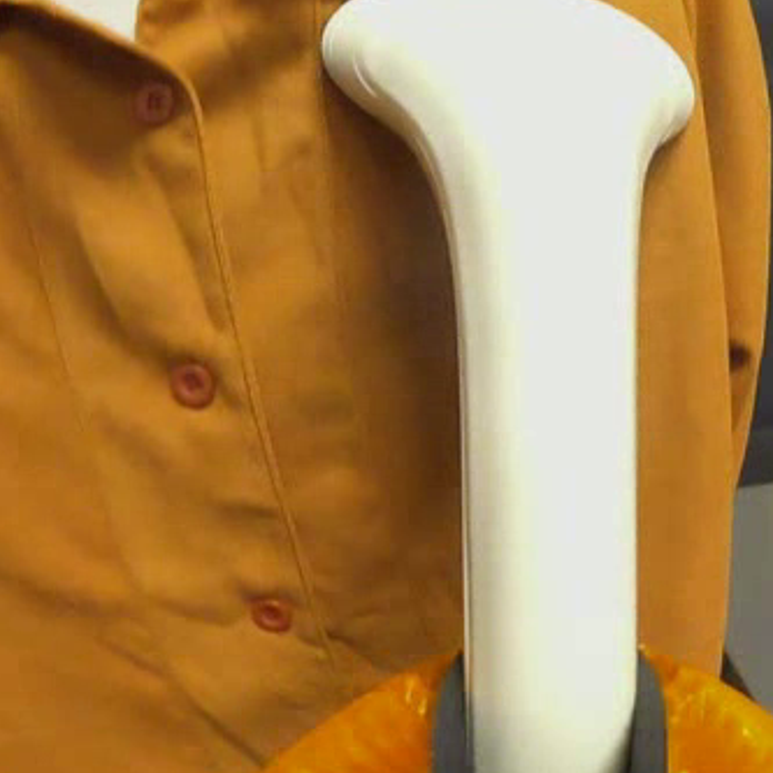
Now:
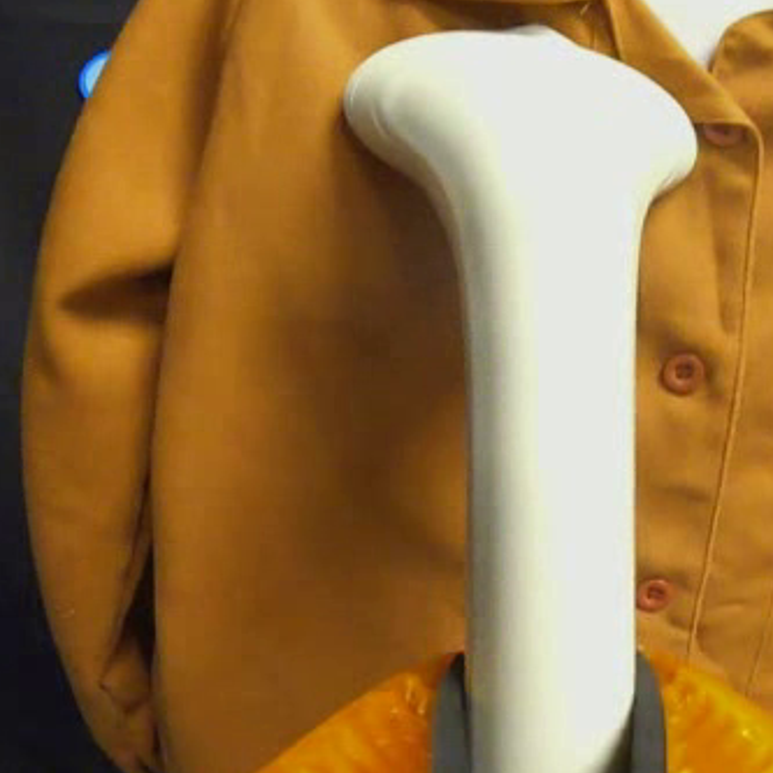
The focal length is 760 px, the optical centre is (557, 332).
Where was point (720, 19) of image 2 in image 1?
out of view
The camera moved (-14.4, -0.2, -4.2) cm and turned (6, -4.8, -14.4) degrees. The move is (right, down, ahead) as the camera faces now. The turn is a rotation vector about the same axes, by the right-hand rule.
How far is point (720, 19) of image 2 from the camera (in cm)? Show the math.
In image 1: out of view, so can't triangulate
Depth ≈ 25.5 cm
